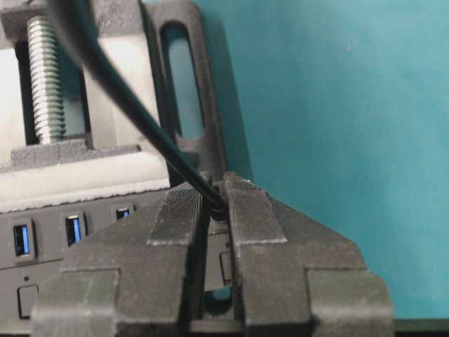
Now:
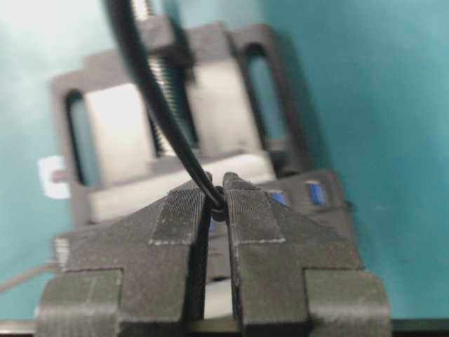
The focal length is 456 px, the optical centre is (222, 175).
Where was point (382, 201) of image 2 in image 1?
hidden
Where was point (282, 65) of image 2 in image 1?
[206, 53]
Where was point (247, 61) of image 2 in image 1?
[164, 42]
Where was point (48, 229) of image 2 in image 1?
out of view
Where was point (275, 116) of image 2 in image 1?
[191, 112]
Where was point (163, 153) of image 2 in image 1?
[39, 141]
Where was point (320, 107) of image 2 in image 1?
[245, 107]
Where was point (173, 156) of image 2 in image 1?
[50, 145]
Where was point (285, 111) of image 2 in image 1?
[203, 108]
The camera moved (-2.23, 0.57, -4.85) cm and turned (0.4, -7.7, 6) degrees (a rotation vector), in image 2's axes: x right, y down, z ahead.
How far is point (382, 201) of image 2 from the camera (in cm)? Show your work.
In image 1: hidden, so can't triangulate
Depth by eye ≈ 29.7 cm
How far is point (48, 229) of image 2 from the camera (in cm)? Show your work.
In image 1: out of view, so can't triangulate
Depth by eye ≈ 30.8 cm
